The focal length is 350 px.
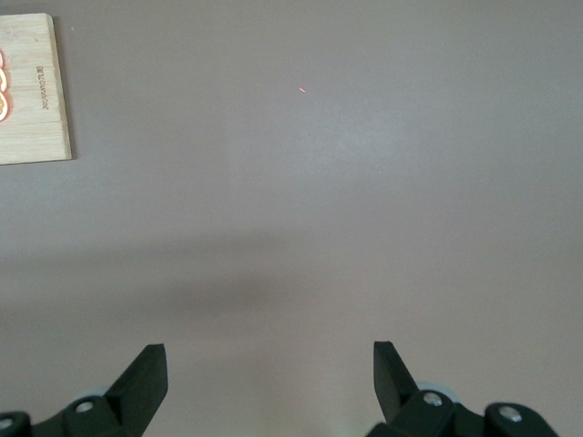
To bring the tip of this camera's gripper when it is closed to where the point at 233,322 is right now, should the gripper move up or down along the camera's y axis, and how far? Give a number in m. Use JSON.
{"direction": "down", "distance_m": 0.131}

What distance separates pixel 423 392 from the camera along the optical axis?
109mm

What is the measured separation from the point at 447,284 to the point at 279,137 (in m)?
0.403

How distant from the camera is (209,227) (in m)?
0.631

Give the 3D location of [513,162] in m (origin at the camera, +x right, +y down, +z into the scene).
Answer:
(0.385, -0.101, 0.613)

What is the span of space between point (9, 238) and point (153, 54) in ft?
1.395

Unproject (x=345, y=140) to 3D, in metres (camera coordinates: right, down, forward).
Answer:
(0.090, -0.138, 0.612)

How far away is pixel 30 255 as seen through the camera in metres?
0.640

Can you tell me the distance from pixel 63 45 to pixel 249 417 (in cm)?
75.0

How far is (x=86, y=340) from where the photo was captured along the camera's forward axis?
658 mm

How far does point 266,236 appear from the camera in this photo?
0.632 metres

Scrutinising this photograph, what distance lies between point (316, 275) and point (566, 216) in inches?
18.01

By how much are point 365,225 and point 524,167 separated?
0.295 m

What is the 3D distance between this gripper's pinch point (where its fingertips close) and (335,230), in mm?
476

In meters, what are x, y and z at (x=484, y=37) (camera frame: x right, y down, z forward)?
(0.322, -0.308, 0.589)

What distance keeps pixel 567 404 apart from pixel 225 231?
72.2 cm

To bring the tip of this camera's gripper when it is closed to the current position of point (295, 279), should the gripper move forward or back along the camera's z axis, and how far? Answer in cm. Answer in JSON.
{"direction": "forward", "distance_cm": 47.7}

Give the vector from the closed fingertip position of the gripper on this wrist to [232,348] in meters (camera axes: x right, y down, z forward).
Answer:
(-0.103, 0.180, 0.494)

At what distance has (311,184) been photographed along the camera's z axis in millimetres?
621

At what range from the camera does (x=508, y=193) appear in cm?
61.9

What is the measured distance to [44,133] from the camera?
0.603 m

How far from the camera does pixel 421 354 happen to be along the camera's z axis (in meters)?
0.656
